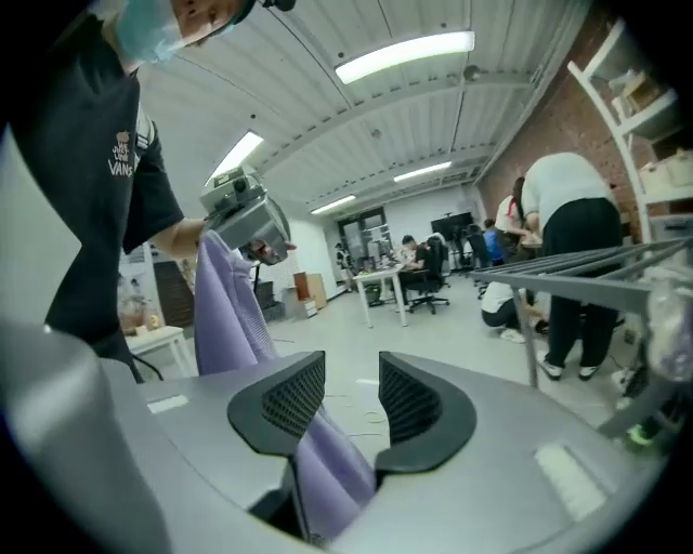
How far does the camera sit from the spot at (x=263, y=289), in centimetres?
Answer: It's about 342.2 cm away.
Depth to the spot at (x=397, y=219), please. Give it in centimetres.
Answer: It's about 451.6 cm away.
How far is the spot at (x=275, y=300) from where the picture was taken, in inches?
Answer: Approximately 154.5 in.
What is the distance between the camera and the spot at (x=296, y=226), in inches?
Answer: About 157.6 in.
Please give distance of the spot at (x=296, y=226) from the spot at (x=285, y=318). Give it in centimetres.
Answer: Somewhere around 231.7 cm.
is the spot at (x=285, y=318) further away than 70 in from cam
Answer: Yes.
